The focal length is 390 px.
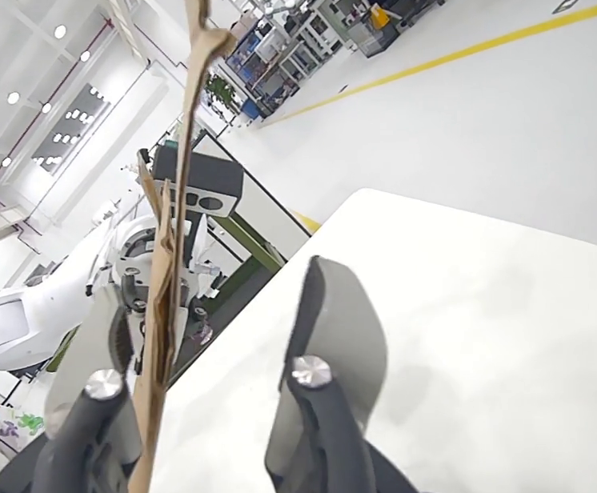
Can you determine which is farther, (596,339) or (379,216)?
(379,216)

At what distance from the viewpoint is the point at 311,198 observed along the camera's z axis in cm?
224.5

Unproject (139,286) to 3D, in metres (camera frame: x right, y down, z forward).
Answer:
(-0.120, 0.029, 0.275)

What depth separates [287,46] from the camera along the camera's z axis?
3838mm

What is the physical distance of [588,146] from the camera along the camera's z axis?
125.1 centimetres

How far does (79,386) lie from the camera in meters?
0.07

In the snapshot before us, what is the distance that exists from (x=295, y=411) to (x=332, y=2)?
357.5cm

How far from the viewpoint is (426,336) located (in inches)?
14.76

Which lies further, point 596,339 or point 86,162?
point 86,162

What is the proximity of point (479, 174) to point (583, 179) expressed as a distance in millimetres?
358

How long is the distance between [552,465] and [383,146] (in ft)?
6.83

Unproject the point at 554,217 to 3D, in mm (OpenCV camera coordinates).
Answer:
(695, -79, 1158)

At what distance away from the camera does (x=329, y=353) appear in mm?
88

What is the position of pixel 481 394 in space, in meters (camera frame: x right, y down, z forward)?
(0.137, 0.111, 0.300)

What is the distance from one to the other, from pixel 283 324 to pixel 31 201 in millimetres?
6526

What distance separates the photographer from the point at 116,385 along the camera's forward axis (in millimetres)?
73

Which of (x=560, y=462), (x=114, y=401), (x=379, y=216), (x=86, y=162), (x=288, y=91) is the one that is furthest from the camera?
(x=86, y=162)

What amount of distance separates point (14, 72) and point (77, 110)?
0.95 m

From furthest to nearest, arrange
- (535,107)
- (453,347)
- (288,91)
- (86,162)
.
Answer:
(86,162), (288,91), (535,107), (453,347)

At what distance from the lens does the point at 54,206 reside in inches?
207.89

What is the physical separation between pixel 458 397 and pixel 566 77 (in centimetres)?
165.4

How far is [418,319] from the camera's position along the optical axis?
39.5cm

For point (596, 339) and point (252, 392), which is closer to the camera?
point (596, 339)
